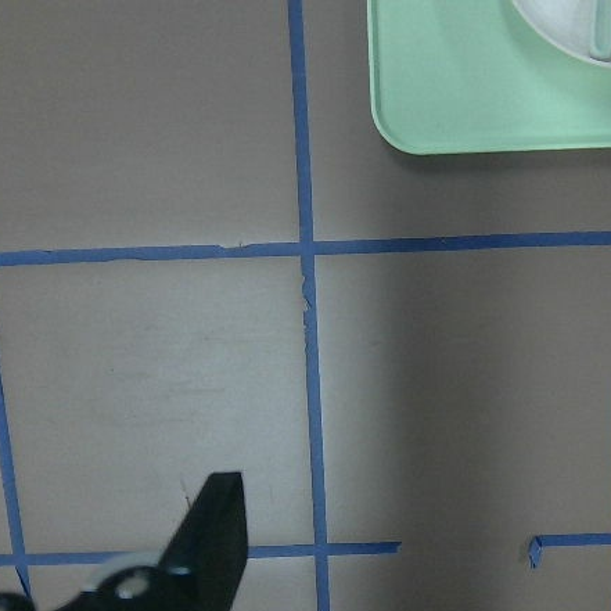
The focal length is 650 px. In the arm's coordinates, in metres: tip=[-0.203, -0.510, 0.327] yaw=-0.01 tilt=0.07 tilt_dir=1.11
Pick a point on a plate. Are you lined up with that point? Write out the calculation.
Plate: at (583, 28)
Where the gripper would land: (402, 320)
Gap right in the image ≈ 0.130 m
Gap up in the image ≈ 0.206 m
Image right, in the arm's axes = (cos(yaw), sin(yaw)) = (cos(-0.01), sin(-0.01)) = (1.000, -0.010)
Image up, in the arm's axes = (-sin(yaw), cos(yaw)) = (0.010, 1.000)
Move = gap right × image right + gap up × image up = 0.130 × (1.000, -0.010) + 0.206 × (0.010, 1.000) = (0.132, 0.205) m
New position = tip + move = (-0.203, -0.510) + (0.132, 0.205) = (-0.071, -0.305) m
Length of the move = √(0.132² + 0.205²) = 0.244 m
Lined up (within 0.02 m)? 0.244 ≥ 0.02, so no
